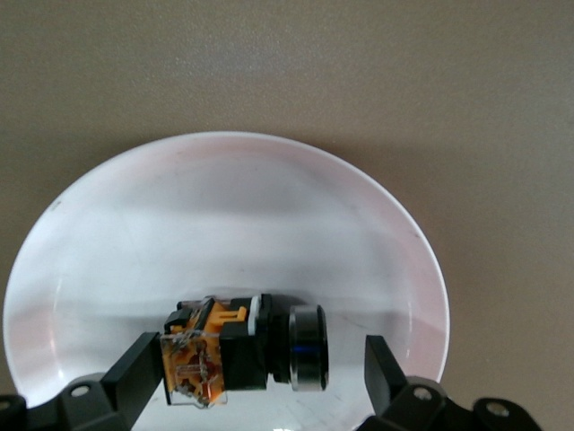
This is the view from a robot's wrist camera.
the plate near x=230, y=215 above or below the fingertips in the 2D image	above
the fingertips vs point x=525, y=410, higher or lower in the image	higher
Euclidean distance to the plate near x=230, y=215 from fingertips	0.065 meters
